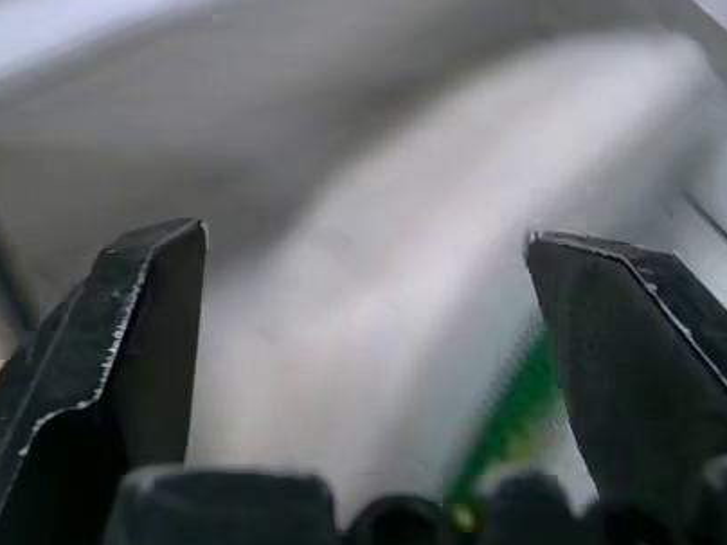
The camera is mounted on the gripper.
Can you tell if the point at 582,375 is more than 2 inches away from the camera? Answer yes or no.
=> yes
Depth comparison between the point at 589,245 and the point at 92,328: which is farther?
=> the point at 589,245
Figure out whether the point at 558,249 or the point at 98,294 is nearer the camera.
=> the point at 98,294
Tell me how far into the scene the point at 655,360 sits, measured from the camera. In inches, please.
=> 3 inches
